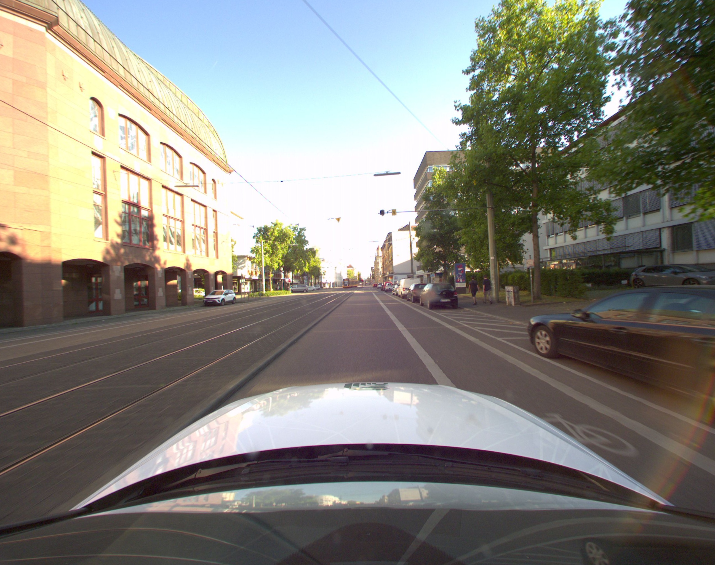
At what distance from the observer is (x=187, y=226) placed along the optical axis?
2555cm

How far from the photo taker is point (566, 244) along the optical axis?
30.7 meters

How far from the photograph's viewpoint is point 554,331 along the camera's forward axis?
500 centimetres

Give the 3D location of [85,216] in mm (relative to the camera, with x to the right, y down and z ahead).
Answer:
(-16711, -3821, 16167)

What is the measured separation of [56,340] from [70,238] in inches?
307

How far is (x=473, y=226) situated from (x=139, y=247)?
83.7 ft

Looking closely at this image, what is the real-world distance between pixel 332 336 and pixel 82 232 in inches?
715

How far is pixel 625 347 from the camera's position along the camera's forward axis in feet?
12.0

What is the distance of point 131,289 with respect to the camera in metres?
22.6

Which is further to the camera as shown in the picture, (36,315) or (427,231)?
(427,231)

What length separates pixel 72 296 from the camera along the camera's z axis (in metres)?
18.1

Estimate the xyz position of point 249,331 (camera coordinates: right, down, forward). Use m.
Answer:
(-3.98, 1.76, 9.42)

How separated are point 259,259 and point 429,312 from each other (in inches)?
1818

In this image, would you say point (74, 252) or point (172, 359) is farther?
point (74, 252)

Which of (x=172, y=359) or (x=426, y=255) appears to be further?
(x=426, y=255)

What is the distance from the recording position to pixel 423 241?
2992 centimetres

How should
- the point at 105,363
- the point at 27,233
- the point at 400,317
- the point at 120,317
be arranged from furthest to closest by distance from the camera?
the point at 120,317, the point at 27,233, the point at 400,317, the point at 105,363

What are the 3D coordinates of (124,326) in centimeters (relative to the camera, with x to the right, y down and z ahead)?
(-1306, 247, 1467)

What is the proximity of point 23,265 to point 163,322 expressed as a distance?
6.48 m

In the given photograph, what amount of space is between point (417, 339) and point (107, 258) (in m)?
21.0

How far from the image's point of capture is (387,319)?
11.6 meters

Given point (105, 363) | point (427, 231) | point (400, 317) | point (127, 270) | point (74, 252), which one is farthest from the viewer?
point (427, 231)

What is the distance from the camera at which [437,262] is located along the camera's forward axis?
30.0m
